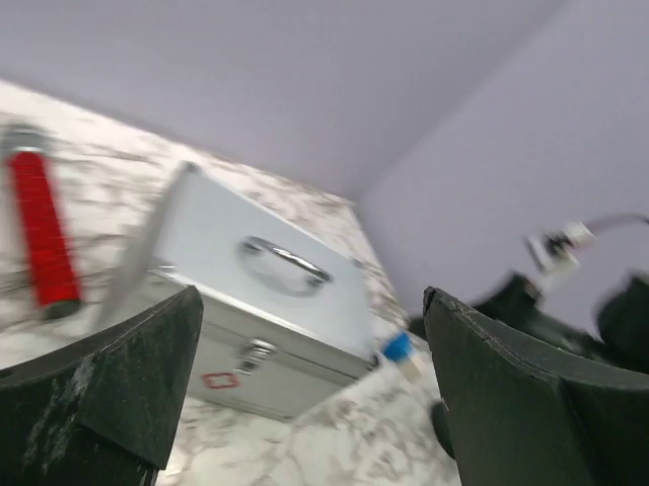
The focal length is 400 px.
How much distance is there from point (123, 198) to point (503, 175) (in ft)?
2.337

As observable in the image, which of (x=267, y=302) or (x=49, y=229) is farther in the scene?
(x=49, y=229)

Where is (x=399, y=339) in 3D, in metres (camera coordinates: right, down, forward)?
(0.132, 0.170, 0.733)

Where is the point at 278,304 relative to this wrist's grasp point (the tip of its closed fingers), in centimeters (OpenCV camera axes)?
(-3.7, 3.1, 20.3)

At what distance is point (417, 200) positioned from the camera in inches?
37.63

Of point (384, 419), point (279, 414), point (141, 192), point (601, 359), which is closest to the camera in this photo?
point (601, 359)

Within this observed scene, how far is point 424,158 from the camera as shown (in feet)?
3.133

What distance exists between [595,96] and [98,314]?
86.9 cm

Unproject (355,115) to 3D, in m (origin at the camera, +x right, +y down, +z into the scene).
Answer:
(0.057, -0.268, 0.805)

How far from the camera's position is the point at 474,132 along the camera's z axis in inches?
34.62

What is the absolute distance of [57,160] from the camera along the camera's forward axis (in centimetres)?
47.4

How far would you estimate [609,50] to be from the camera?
71.6cm

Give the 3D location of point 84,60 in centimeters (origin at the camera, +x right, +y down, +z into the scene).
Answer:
(-33.4, -25.8, 54.0)

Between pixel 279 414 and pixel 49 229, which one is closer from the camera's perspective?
pixel 49 229

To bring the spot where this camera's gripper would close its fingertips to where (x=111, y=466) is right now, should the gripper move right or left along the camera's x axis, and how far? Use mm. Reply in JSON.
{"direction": "left", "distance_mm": 42}

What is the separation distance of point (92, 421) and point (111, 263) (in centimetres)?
41.1

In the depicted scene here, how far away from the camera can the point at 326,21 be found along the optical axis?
24.07 inches

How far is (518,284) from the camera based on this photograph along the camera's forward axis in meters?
0.371

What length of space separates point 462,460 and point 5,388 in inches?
4.19

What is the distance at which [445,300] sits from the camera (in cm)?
12.6

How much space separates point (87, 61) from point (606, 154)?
33.58 inches

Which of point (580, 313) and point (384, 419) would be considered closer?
point (384, 419)

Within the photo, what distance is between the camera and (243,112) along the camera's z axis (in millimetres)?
707

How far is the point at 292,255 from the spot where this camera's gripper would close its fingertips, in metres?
0.246

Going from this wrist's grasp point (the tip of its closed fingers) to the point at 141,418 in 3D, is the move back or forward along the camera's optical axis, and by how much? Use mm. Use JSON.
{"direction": "back", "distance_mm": 47}

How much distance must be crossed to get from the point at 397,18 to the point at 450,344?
675 millimetres

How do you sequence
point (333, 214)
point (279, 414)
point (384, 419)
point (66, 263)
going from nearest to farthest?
point (66, 263), point (279, 414), point (384, 419), point (333, 214)
